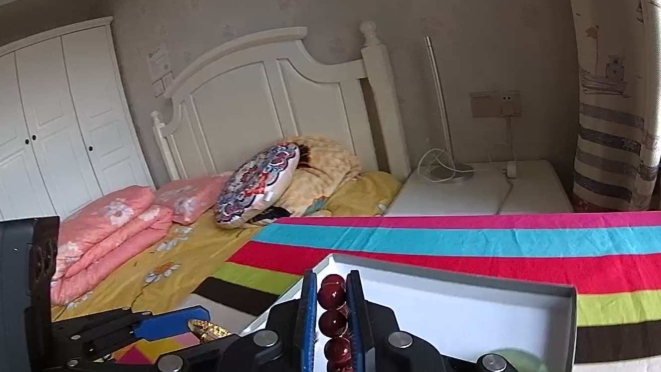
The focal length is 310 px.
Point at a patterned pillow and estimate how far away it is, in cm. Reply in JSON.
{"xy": [263, 178], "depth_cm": 93.0}
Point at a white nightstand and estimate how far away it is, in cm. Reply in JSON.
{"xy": [538, 191], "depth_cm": 68.7}
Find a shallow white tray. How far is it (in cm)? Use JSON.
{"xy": [469, 316], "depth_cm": 26.1}
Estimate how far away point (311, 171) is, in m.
1.060
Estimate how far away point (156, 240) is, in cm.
116.0
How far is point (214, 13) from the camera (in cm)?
122.4
